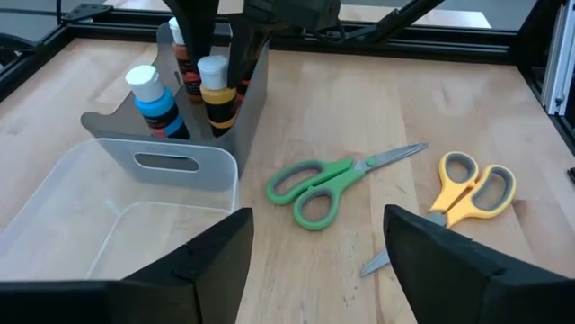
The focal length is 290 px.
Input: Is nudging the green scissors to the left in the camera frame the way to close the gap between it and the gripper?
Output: Yes
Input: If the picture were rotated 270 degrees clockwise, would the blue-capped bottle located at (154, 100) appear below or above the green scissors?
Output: Below
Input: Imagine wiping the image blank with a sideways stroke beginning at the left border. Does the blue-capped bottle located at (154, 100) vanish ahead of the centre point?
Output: Yes
